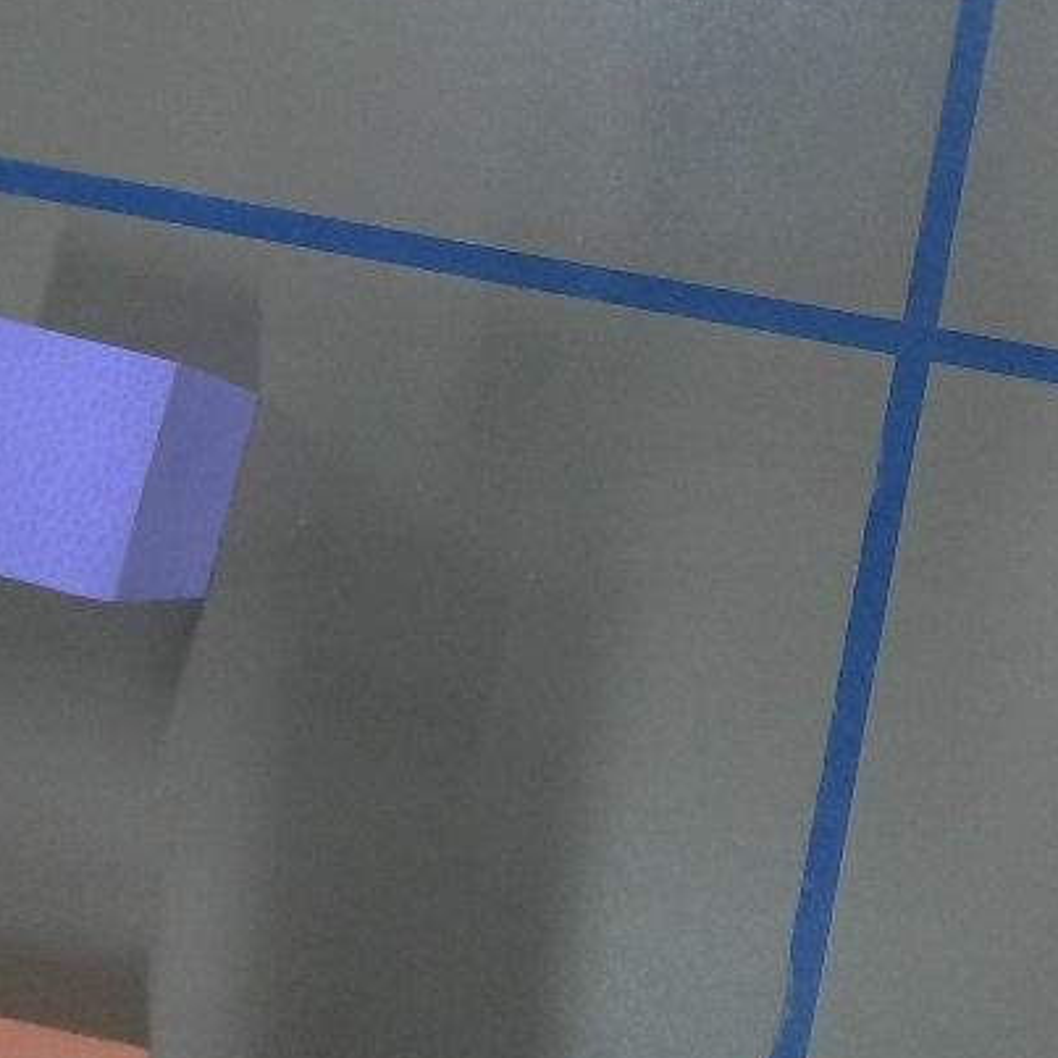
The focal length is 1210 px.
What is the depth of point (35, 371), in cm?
29.3
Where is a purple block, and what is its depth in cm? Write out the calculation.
Pixel: (66, 465)
Endpoints: (38, 585), (99, 345)
Size in the image = √((99 - 38)² + (585 - 345)²) = 248 px
Real size ≈ 5.9 cm
Distance from the camera = focal length · real size / size in the image = 1210 · 5.9 / 248 = 28.8 cm
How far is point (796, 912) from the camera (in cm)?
34.2
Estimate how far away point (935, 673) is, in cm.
34.5
